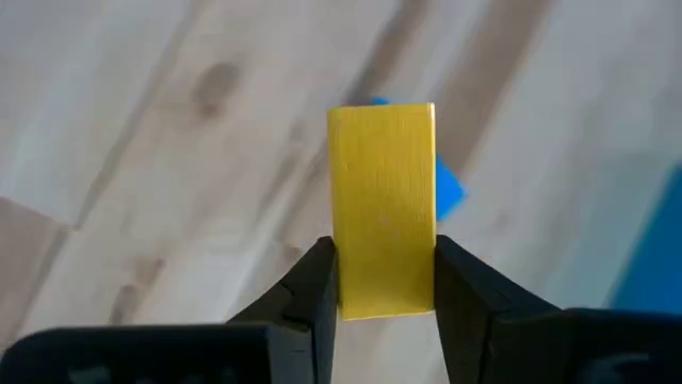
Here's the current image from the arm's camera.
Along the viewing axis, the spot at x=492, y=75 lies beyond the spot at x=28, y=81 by 5.0cm.
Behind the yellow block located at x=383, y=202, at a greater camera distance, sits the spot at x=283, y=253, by 10.8cm.
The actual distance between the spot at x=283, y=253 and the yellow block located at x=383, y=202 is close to 12.3cm.
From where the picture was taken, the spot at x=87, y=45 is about 17.4cm away.
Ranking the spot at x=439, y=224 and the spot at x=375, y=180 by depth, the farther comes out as the spot at x=439, y=224.
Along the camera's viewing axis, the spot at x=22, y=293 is 17.6cm out.
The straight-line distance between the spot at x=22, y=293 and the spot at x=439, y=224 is 23.2cm.
